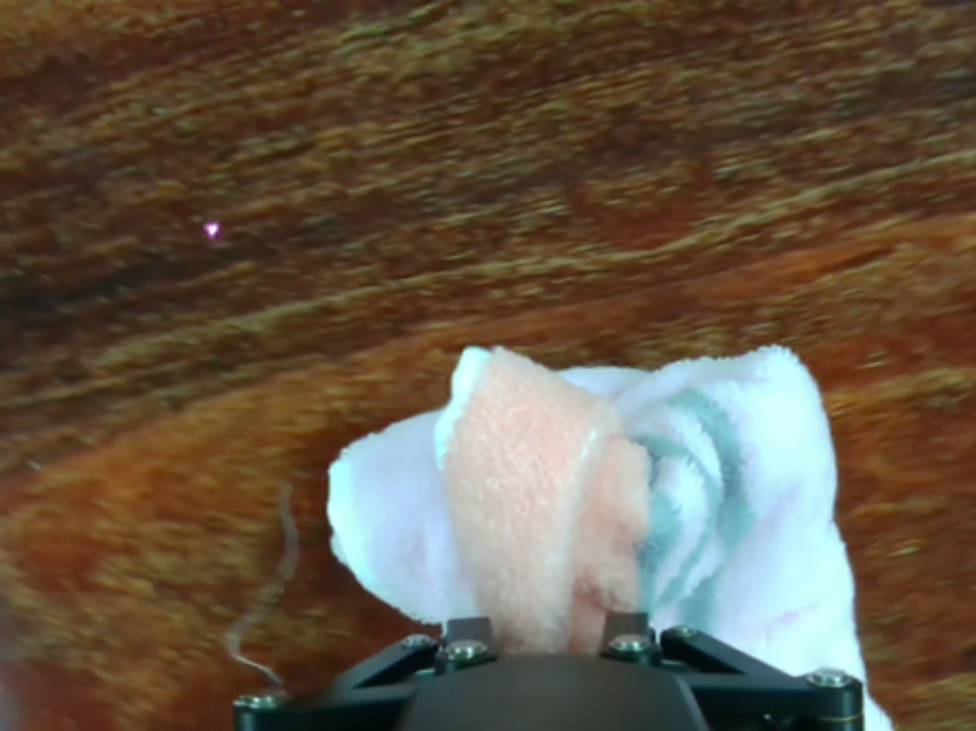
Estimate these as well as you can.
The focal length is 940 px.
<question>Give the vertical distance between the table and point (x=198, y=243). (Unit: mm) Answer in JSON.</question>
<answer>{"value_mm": 0}</answer>
